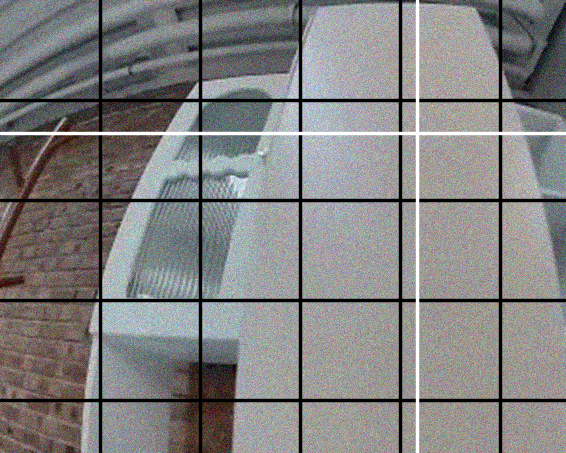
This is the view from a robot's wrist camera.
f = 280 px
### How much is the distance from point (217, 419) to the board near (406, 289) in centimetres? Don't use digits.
Seventy-three centimetres

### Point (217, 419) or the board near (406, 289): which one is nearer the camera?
The board near (406, 289)

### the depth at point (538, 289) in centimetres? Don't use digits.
Five centimetres

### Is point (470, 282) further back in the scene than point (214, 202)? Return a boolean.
False

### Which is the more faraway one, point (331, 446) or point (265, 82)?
Point (265, 82)

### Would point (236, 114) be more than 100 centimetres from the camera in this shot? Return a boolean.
False

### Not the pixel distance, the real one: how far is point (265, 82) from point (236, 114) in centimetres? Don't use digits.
Thirteen centimetres

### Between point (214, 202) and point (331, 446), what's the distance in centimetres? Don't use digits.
Fifty-one centimetres

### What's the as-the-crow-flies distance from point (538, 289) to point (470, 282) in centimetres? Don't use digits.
Two centimetres

